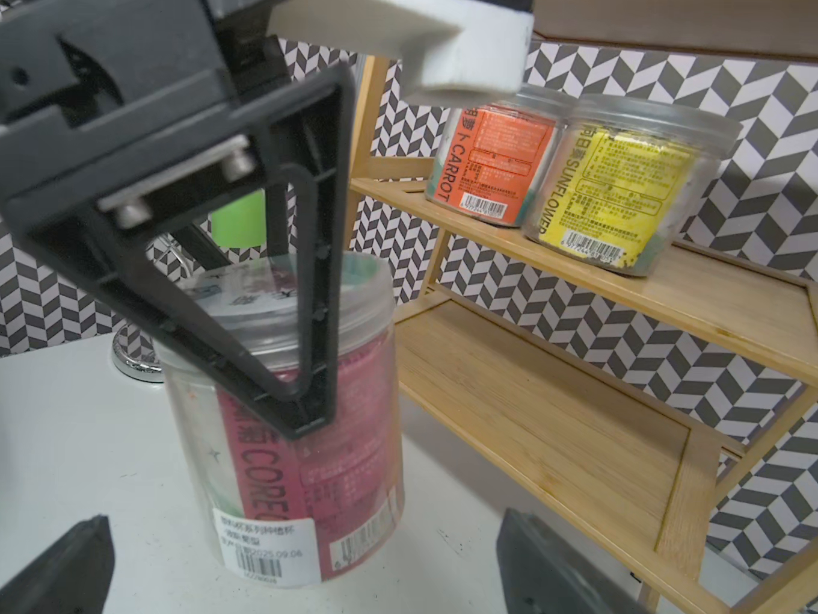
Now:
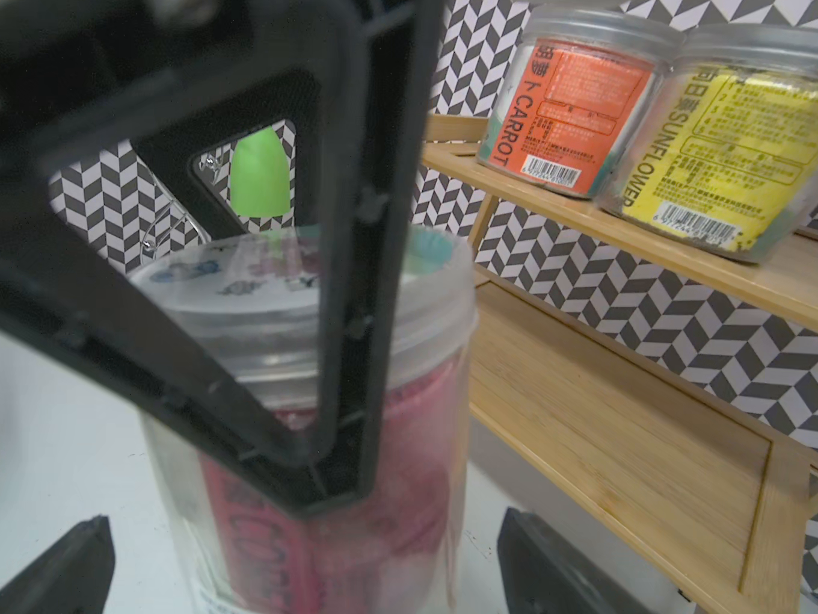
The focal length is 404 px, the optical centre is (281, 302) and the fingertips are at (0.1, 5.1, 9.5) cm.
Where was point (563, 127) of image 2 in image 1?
[490, 170]
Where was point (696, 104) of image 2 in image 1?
[583, 154]
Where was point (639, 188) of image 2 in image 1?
[549, 219]
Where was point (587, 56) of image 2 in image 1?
[502, 114]
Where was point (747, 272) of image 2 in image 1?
[633, 284]
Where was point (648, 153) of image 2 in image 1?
[554, 191]
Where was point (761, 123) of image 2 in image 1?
[628, 169]
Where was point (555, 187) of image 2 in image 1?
[488, 218]
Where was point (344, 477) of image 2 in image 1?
[317, 408]
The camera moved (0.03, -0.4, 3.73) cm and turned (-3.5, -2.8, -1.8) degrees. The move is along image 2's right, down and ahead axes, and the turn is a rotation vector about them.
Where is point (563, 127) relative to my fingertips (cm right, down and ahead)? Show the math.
In image 1: (490, 170)
Lens distortion: small
Without the rotation = (490, 170) rotated by (3.5, 2.8, 1.8) degrees = (525, 145)
Parallax in x = 525 - 563 = -38 px
Pixels from centre = 525 - 281 = 244 px
Depth = (focal length × move right - pixels from centre × move ahead) / parallax = (404 × 0.03 - 244 × 3.73) / (-38) = (12.12 - 910.12) / (-38) = -898 / (-38) = 23.6 cm
Right of the camera ≈ 16.4 cm
Down from the camera ≈ -9.6 cm
From the fingertips = (right, down, depth) - fingertips = (16.4, -9.6, 23.6) - (0.1, 5.1, 9.5) = (16.3, -14.7, 14.1) cm
If I closed now, would that point be between the fingertips? no
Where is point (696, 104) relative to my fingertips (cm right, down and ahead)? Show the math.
In image 1: (583, 154)
Lens distortion: small
Without the rotation = (583, 154) rotated by (3.5, 2.8, 1.8) degrees = (628, 129)
Parallax in x = 628 - 696 = -68 px
Pixels from centre = 628 - 281 = 347 px
Depth = (focal length × move right - pixels from centre × move ahead) / parallax = (404 × 0.03 - 347 × 3.73) / (-68) = (12.12 - 1294.31) / (-68) = -1282.19 / (-68) = 18.9 cm
Right of the camera ≈ 19.4 cm
Down from the camera ≈ -8.7 cm
From the fingertips = (right, down, depth) - fingertips = (19.4, -8.7, 18.9) - (0.1, 5.1, 9.5) = (19.3, -13.8, 9.4) cm
If I closed now, would that point be between the fingertips? no
